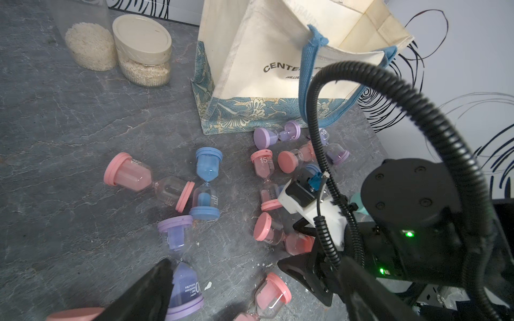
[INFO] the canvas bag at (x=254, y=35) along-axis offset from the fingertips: 0.175 meters
